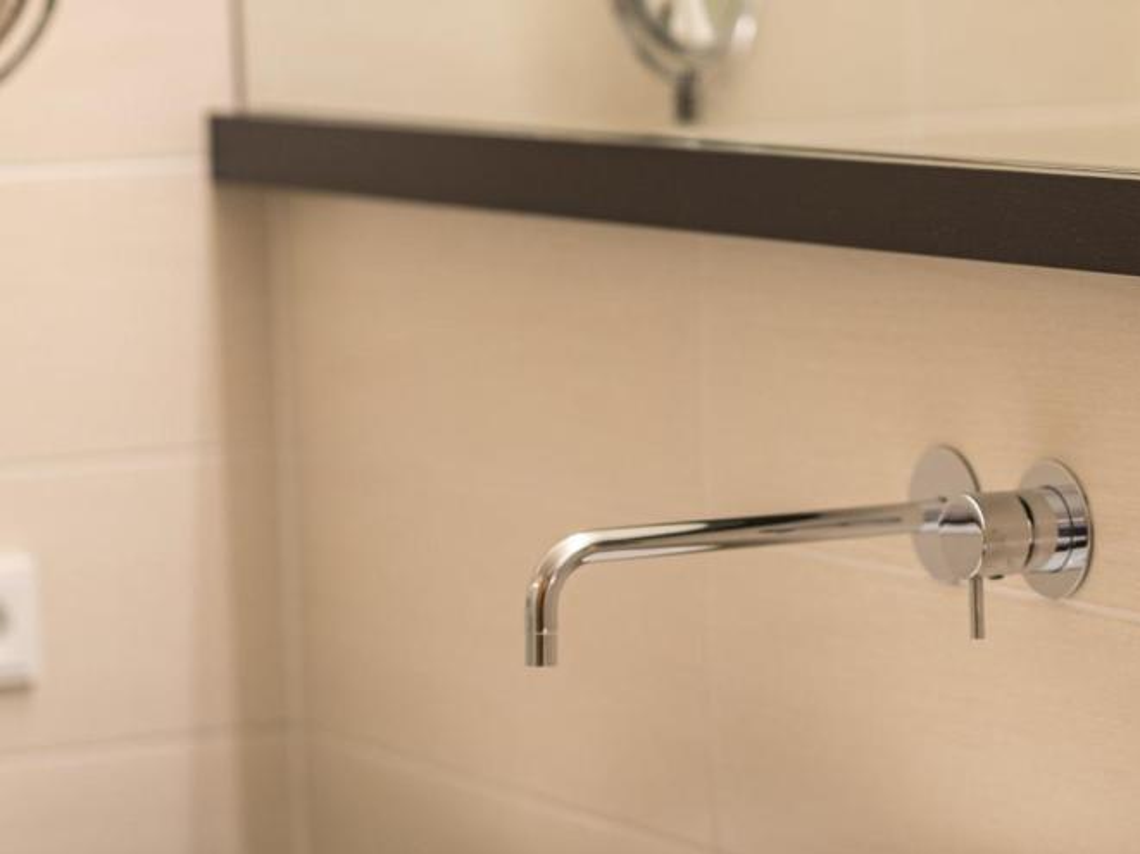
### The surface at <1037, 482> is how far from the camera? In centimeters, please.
215.6 centimeters

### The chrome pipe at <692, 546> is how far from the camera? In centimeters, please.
207.3 centimeters

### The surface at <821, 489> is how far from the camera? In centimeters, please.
233.0 centimeters

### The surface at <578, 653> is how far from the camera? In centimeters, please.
256.3 centimeters

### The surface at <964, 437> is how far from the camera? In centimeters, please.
221.6 centimeters

